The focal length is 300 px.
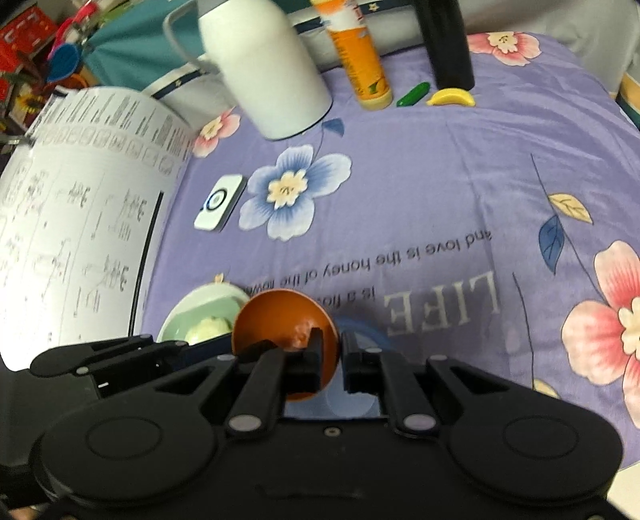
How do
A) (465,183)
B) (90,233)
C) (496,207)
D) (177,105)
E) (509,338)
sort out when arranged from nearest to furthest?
(509,338)
(496,207)
(465,183)
(90,233)
(177,105)

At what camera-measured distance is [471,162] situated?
0.30 meters

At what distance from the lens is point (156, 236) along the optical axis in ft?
1.60

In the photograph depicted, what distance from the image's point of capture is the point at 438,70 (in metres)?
0.35

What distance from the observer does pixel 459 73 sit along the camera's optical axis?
336 millimetres

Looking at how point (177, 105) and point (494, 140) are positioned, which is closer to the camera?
point (494, 140)

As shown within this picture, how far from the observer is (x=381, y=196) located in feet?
1.07

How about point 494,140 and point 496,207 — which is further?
point 494,140

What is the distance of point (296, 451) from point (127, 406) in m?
0.04

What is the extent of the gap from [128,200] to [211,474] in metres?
0.57

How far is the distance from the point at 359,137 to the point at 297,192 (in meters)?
0.12

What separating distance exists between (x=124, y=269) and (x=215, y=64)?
0.37 metres

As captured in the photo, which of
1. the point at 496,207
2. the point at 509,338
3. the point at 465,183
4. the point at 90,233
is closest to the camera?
the point at 509,338

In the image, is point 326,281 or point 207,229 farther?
point 207,229

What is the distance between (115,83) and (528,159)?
85.6 centimetres

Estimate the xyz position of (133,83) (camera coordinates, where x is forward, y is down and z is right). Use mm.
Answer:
(502, -442, -482)

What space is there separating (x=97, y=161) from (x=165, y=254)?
0.25 meters

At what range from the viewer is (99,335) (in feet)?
1.20

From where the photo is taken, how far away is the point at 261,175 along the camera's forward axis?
0.44 metres

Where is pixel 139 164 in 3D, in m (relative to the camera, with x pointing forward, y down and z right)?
(0.477, -0.200, -0.381)

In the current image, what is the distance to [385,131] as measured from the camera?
37.6 centimetres

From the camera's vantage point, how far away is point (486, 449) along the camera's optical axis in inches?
1.71

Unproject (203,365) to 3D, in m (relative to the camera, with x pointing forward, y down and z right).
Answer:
(0.083, 0.031, -0.040)
